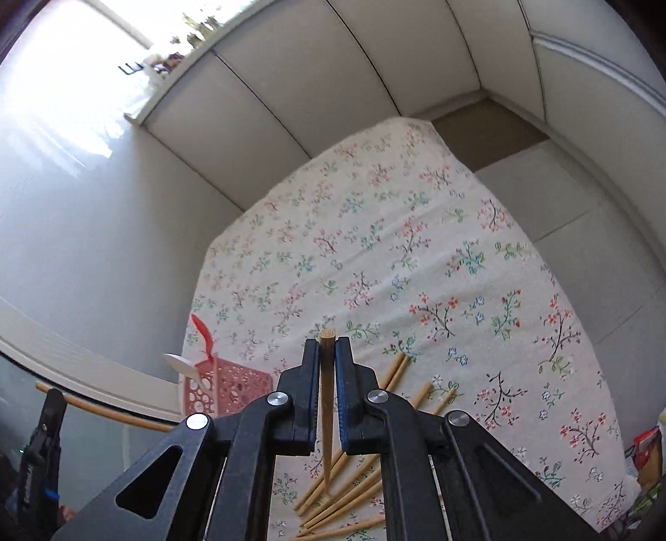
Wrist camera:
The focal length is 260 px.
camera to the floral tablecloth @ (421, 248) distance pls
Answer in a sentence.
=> Relative to the camera, the floral tablecloth @ (421, 248) sits at a depth of 12.6 inches.
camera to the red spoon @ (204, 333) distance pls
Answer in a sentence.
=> Relative to the camera, the red spoon @ (204, 333) sits at a depth of 10.0 inches.
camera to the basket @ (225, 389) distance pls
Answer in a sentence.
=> Relative to the camera, the basket @ (225, 389) sits at a depth of 10.1 inches.
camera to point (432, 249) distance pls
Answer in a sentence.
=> Relative to the camera, point (432, 249) sits at a depth of 12.1 inches.
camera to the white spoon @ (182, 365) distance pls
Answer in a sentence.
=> Relative to the camera, the white spoon @ (182, 365) sits at a depth of 10.5 inches.
